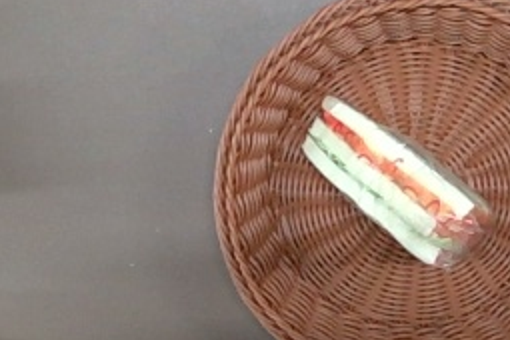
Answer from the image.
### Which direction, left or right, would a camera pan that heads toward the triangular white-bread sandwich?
Right

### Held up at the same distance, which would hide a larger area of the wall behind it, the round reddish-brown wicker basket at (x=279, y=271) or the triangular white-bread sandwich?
The round reddish-brown wicker basket

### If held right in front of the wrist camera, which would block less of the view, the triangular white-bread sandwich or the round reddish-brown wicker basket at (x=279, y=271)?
The triangular white-bread sandwich

